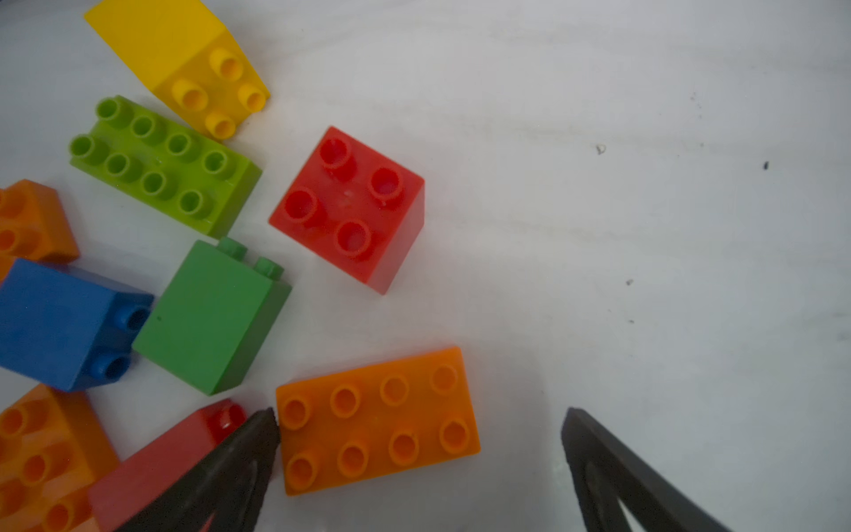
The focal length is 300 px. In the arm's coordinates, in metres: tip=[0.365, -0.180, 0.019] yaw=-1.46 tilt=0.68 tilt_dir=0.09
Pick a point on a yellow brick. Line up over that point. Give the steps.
Yellow brick: pixel (169, 39)
Spot straight below the gripper: (422, 428)
Error right in the image: about -0.082 m
Error up in the image: about 0.115 m
Image right, in the arm's axes = (cos(yaw), sin(yaw)) = (cos(-1.46), sin(-1.46)) = (0.111, -0.994)
Image up, in the arm's axes = (-sin(yaw), cos(yaw)) = (0.994, 0.111)
Move = error right * image right + error up * image up = -0.082 * (0.111, -0.994) + 0.115 * (0.994, 0.111) = (0.105, 0.094) m
Target = tip + move = (0.365, -0.180) + (0.105, 0.094) = (0.470, -0.086) m
Distance to move = sqrt(0.105^2 + 0.094^2) = 0.141 m
Lined up before moving (within 0.02 m)? 0.141 >= 0.02, so no
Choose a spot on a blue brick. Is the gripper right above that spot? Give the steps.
Blue brick: pixel (72, 316)
Spot straight below the gripper: (422, 428)
Error right in the image: about -0.114 m
Error up in the image: about 0.033 m
Image right, in the arm's axes = (cos(yaw), sin(yaw)) = (cos(-1.46), sin(-1.46)) = (0.111, -0.994)
Image up, in the arm's axes = (-sin(yaw), cos(yaw)) = (0.994, 0.111)
Move = error right * image right + error up * image up = -0.114 * (0.111, -0.994) + 0.033 * (0.994, 0.111) = (0.020, 0.117) m
Target = tip + move = (0.365, -0.180) + (0.020, 0.117) = (0.385, -0.063) m
Distance to move = sqrt(0.020^2 + 0.117^2) = 0.119 m
Lined up (within 0.02 m)? 0.119 >= 0.02, so no
